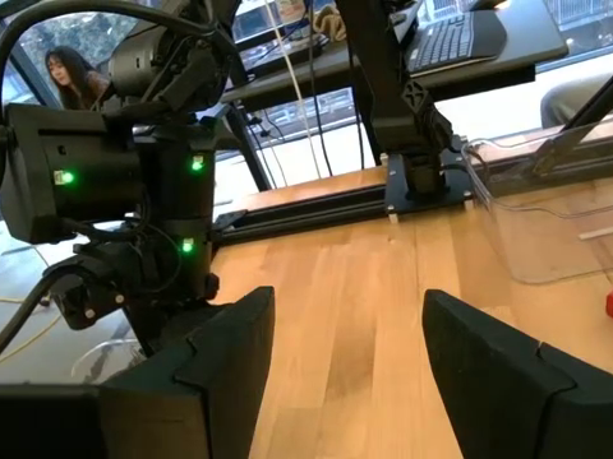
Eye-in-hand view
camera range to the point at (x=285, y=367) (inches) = 17.9
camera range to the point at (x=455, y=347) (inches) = 3.4
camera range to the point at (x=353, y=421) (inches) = 14.7
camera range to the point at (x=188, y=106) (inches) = 10.5
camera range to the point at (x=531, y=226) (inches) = 15.5
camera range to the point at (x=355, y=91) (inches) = 37.4
